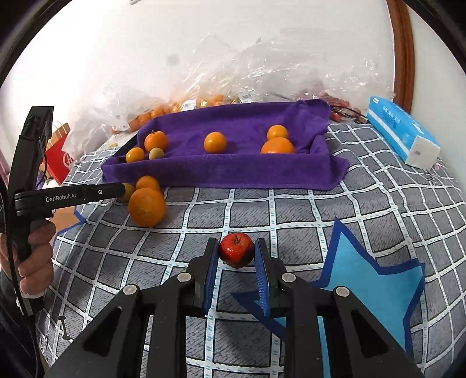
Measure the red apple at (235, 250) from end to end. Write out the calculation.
Real span ≈ 2.3 cm
Edge pixels: (224, 262), (249, 237)
Span in pixels = √((249 − 224)² + (262 − 237)²) = 35 px
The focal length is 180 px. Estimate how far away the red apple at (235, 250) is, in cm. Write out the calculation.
Depth = focal length × real span / span in pixels = 180 × 2.3 / 35 = 11.8 cm
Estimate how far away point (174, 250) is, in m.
0.150
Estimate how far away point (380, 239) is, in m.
0.119
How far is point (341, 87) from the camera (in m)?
0.324
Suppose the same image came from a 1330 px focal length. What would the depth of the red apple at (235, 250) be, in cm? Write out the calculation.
Depth = focal length × real span / span in pixels = 1330 × 2.3 / 35 = 87.4 cm
